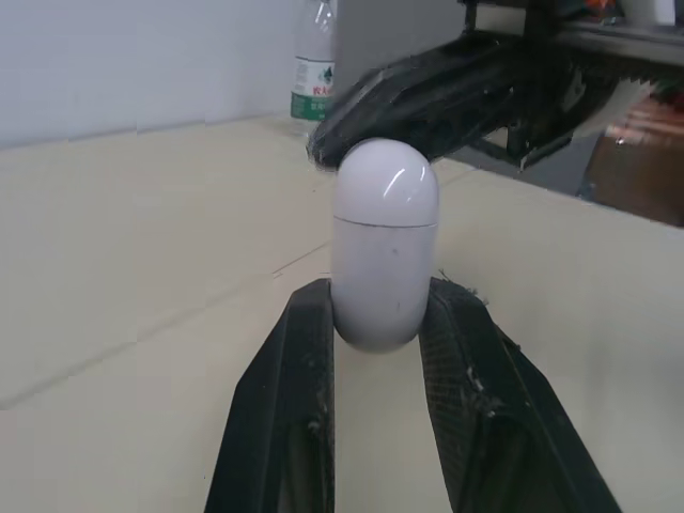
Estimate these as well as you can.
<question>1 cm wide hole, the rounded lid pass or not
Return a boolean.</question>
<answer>False</answer>
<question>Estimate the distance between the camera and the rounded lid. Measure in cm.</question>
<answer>Depth: 7.9 cm.</answer>
